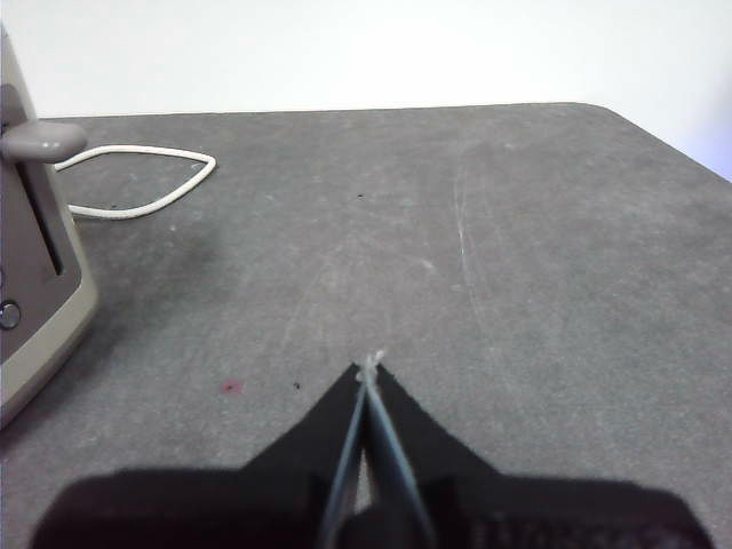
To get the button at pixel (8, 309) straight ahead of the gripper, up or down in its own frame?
down
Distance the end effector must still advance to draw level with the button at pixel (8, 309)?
10.2 centimetres
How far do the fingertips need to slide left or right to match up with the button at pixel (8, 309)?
left: 16.9 centimetres
